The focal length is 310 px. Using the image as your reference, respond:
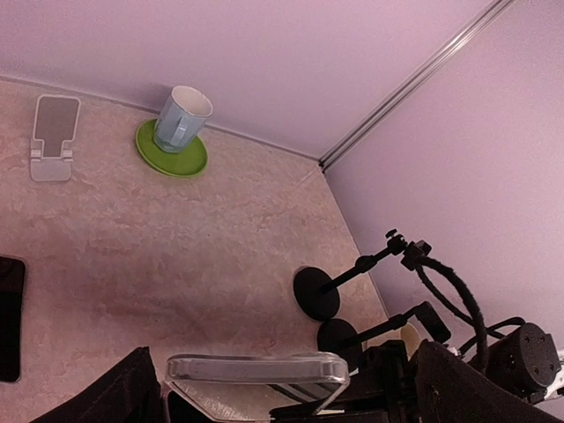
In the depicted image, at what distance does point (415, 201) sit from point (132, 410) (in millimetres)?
813

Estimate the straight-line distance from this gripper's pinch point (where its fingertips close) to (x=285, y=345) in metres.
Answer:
0.421

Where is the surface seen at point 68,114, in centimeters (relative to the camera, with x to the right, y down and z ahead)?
(-29.6, -13.5, 34.3)

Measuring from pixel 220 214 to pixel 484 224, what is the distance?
1.959ft

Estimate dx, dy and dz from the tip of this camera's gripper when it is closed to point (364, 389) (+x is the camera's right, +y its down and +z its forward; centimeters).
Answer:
(5.4, 6.9, 8.7)

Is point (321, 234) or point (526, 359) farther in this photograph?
point (321, 234)

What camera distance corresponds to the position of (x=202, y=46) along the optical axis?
1.760 ft

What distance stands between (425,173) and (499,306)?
1.287ft

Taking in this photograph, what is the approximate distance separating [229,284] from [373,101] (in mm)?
650

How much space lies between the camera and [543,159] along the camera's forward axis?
531mm

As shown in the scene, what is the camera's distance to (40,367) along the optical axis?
23.8cm

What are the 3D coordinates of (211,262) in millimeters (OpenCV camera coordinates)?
(-114, 81, 488)

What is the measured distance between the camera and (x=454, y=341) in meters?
0.646

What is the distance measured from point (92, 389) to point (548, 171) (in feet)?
2.654

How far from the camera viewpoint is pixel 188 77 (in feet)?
1.922

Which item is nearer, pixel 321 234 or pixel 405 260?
pixel 405 260

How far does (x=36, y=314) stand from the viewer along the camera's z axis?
26.9 cm

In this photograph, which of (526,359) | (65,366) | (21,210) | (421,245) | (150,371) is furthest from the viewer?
(421,245)

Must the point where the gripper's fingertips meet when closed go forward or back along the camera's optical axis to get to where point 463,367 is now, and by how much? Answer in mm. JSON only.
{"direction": "back", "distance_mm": 24}

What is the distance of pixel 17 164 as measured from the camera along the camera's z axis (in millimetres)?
337

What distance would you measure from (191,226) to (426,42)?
0.733 meters

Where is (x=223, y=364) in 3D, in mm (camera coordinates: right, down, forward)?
(-22, 57, 105)

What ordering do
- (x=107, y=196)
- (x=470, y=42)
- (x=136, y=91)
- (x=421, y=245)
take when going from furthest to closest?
(x=470, y=42) → (x=136, y=91) → (x=421, y=245) → (x=107, y=196)

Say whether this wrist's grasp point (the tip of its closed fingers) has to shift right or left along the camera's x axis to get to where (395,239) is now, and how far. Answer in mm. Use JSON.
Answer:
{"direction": "right", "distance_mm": 180}

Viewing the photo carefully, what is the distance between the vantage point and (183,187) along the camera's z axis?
0.540 meters

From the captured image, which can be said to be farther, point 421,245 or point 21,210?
point 421,245

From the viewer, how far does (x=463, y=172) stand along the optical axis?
2.241 feet
